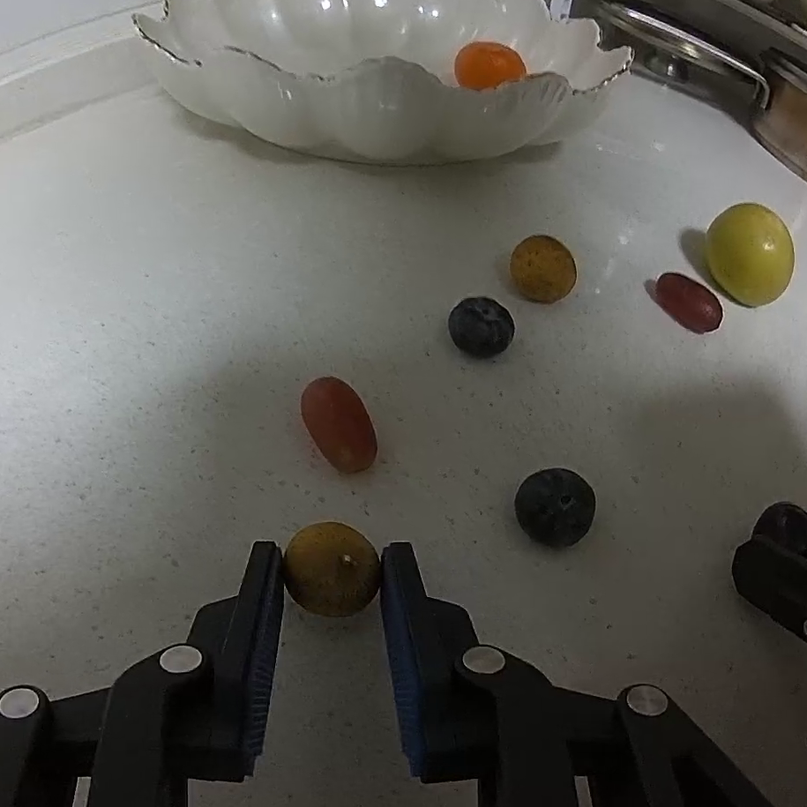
> Suppose the dark berry at pixel (x=555, y=504) leans over sideways onto the red fruit at pixel (x=334, y=415). Which side of the dark berry at pixel (x=555, y=504) should be propped, left or right, camera's view?
Left
> To correct an aim that landed on the red fruit at pixel (x=334, y=415) when the dark berry at pixel (x=555, y=504) was the target, which way in the image should it move, left or right?
Right
